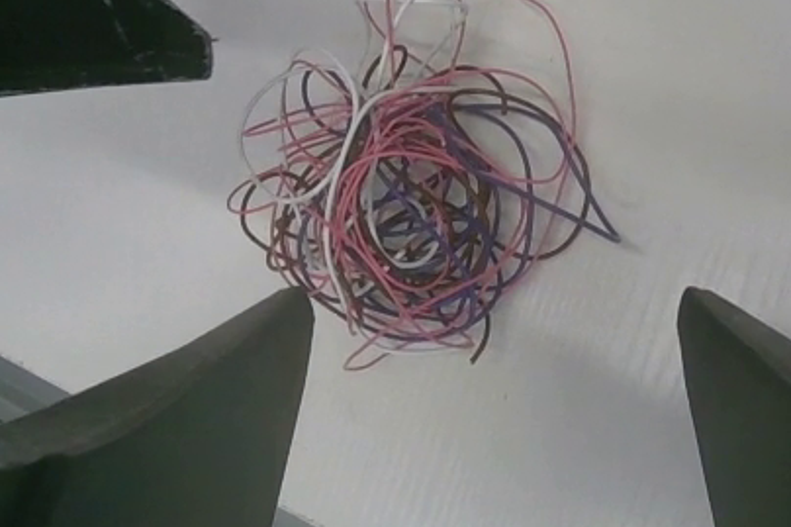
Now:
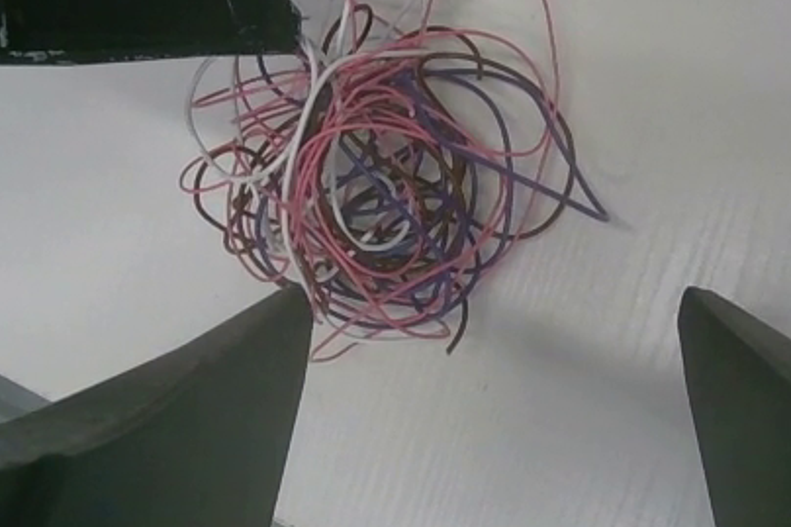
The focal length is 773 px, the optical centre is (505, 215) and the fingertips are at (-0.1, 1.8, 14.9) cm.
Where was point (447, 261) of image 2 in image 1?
[471, 278]
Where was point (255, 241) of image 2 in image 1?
[296, 260]
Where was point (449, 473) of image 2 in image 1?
[470, 476]
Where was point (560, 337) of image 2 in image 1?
[575, 351]
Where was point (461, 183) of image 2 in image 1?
[485, 207]
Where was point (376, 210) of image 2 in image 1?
[407, 232]
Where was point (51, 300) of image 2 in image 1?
[104, 315]
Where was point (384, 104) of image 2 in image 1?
[417, 135]
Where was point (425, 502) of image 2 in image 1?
[448, 504]
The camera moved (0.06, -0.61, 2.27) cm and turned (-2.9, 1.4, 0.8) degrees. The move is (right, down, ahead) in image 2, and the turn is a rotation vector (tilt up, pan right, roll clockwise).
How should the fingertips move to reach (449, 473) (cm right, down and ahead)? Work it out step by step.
In image 1: (470, 476)
Lens distortion: small
With the camera's turn undone = (470, 476) rotated by (2.9, -1.4, -0.8) degrees = (455, 434)
Shift in y = 434 - 473 = -39 px
Pixels from centre = 434 - 215 = 219 px
Depth = (focal length × move down - pixels from centre × move ahead) / shift = (773 × (-0.61) - 219 × 2.27) / (-39) = (-471.53 - 497.13) / (-39) = -968.66 / (-39) = 24.8 cm
Right of the camera = (x - centre x) × depth / focal length = (449 - 505) × 24.8 / 773 = -1.8 cm
Down from the camera = (y - centre y) × depth / focal length = (473 - 215) × 24.8 / 773 = 8.3 cm
Offset = (right, down, depth) - fingertips = (-1.8, 8.3, 24.8) - (-0.1, 1.8, 14.9) = (-1.7, 6.5, 9.9) cm
Would closing now pinch that exact spot? no
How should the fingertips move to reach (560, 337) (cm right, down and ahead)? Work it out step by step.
In image 1: (575, 351)
Lens distortion: small
With the camera's turn undone = (575, 351) rotated by (2.9, -1.4, -0.8) degrees = (557, 310)
Shift in y = 310 - 337 = -27 px
Pixels from centre = 310 - 215 = 95 px
Depth = (focal length × move down - pixels from centre × move ahead) / shift = (773 × (-0.61) - 95 × 2.27) / (-27) = (-471.53 - 215.65) / (-27) = -687.18 / (-27) = 25.5 cm
Right of the camera = (x - centre x) × depth / focal length = (560 - 505) × 25.5 / 773 = 1.8 cm
Down from the camera = (y - centre y) × depth / focal length = (337 - 215) × 25.5 / 773 = 4.0 cm
Offset = (right, down, depth) - fingertips = (1.8, 4.0, 25.5) - (-0.1, 1.8, 14.9) = (1.9, 2.2, 10.6) cm
Would closing now pinch that exact spot? no
